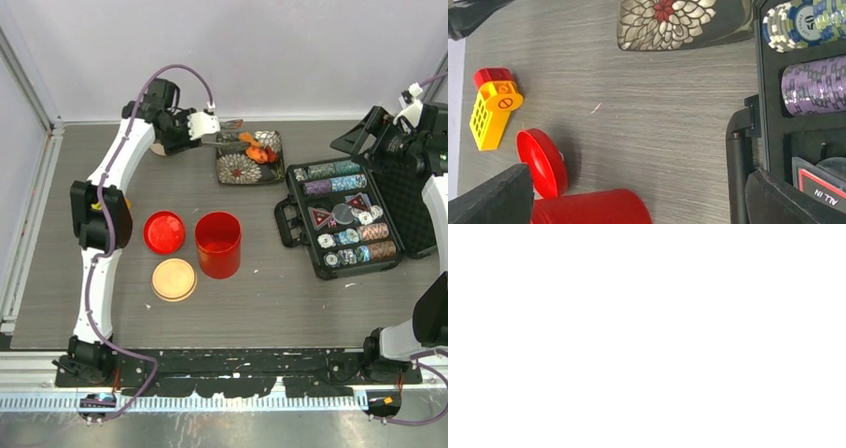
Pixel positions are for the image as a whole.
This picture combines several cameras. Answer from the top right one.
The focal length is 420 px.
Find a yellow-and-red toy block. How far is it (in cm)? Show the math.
Pixel: (492, 108)
Edge pixels: (474, 104), (507, 121)
Apparent span = sqrt((507 - 474)^2 + (121 - 104)^2) = 37 px
Physical span: about 6.5 cm
Distance from the camera = focal length * physical span / apparent span = 420 * 6.5 / 37 = 73.8 cm
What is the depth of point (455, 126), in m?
0.919
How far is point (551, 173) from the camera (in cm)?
60.4
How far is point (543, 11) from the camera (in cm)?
65.9
